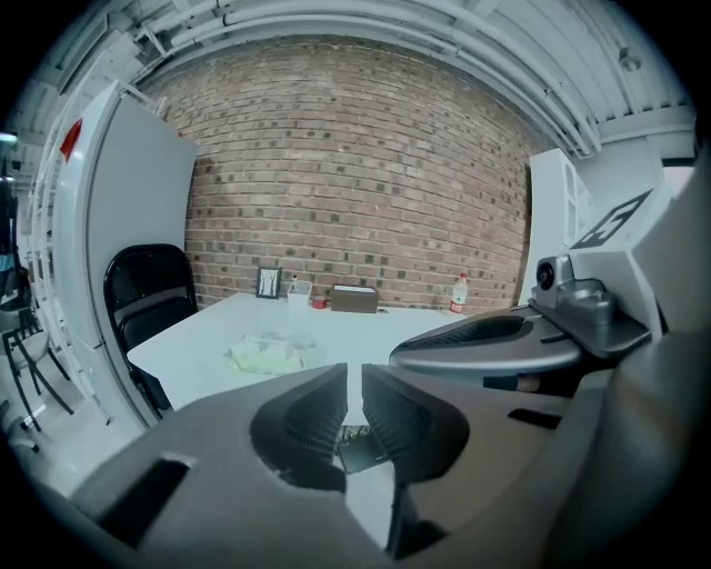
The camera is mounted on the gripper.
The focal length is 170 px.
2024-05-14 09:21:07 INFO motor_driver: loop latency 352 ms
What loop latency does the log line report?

The log line reports a loop latency of 352 ms.

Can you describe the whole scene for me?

A wide, fisheye view shows a white table against a brick wall, with a picture frame, a white container, a tissue box and a bottle along its back and a crumpled pale green item nearer the front. A black chair stands by a tall white cabinet or fridge on the left, and white pipes run across the ceiling. Grey gripper parts with dark jaws fill the foreground.

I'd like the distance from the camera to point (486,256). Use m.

0.885

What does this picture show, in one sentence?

It shows a robot gripper's view of a white table with a few small items on it, in a room with a brick wall.

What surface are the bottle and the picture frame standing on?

They are standing on a white table.

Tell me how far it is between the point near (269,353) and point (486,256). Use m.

1.183

